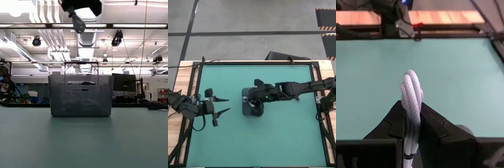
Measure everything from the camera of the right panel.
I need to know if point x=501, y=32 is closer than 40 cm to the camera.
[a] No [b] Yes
[a]
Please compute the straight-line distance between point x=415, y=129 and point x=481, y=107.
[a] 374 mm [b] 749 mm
[a]
